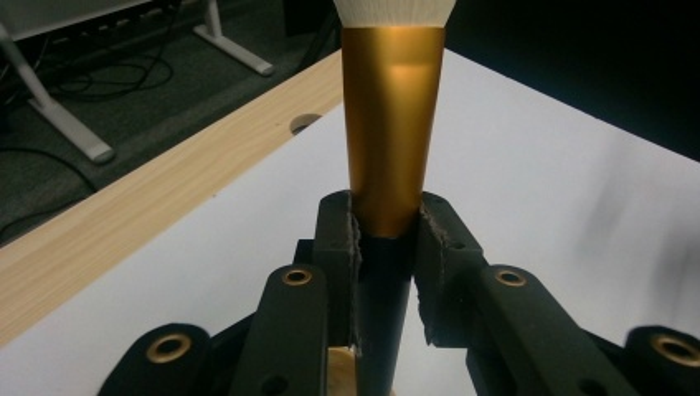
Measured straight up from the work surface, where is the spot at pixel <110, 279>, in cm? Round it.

Its height is 2 centimetres.

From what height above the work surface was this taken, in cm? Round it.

The camera is at 29 centimetres.

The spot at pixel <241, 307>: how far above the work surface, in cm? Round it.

It's 2 centimetres up.

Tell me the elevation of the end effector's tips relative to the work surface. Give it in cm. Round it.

The tips are 19 centimetres up.

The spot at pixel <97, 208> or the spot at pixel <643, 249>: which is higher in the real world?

It's the spot at pixel <643, 249>.

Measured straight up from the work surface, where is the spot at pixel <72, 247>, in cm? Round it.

Its height is 0 centimetres.

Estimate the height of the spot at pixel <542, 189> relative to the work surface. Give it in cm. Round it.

Its height is 2 centimetres.

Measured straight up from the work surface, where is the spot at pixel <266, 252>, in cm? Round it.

Its height is 2 centimetres.

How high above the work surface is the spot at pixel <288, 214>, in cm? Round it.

It's 2 centimetres up.

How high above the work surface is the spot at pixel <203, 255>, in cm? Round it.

Its height is 2 centimetres.

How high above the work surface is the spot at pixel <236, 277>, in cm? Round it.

It's 2 centimetres up.

